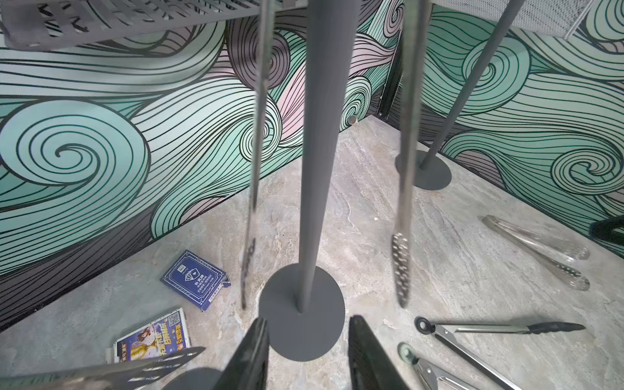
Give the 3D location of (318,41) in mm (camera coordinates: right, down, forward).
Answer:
(4, -54, 80)

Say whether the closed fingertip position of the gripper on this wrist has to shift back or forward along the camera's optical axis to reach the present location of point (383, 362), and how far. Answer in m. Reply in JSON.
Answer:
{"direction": "back", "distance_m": 0.027}

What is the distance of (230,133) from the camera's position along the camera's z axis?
437mm

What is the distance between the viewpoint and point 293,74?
0.459 metres

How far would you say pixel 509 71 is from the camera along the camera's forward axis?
19.68 inches

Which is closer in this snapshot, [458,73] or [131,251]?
[131,251]

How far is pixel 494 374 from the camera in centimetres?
31.4

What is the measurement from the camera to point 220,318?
1.143 feet

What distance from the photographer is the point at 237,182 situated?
20.27 inches

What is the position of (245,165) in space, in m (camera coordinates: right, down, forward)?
(-0.145, -0.072, 0.505)

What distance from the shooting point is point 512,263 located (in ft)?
1.399

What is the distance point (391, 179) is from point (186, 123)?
0.460 m

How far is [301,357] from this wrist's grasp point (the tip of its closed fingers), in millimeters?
282

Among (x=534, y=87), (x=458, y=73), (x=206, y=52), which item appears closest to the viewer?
(x=206, y=52)

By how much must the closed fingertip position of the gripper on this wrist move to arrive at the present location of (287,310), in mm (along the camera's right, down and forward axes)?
(-34, 121, 262)

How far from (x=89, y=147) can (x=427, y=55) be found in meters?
0.768

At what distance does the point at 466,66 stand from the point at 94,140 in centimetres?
78.0

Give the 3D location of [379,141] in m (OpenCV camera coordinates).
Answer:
(0.209, -0.157, 0.643)

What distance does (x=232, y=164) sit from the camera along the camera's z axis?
48.0cm

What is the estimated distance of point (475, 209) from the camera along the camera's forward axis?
50.3cm

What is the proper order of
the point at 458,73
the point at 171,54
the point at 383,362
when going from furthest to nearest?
1. the point at 458,73
2. the point at 171,54
3. the point at 383,362

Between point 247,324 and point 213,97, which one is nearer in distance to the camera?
point 247,324

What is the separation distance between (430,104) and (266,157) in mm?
516

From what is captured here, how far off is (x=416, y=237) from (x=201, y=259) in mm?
419

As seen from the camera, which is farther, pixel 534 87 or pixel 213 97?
pixel 534 87

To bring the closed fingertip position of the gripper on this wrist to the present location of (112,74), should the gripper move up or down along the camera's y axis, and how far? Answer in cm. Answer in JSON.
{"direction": "up", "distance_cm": 19.8}

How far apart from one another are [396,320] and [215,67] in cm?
48.6
